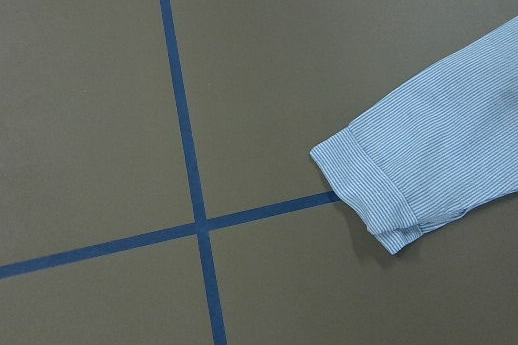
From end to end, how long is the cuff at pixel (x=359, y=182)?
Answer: Approximately 11.3 centimeters.
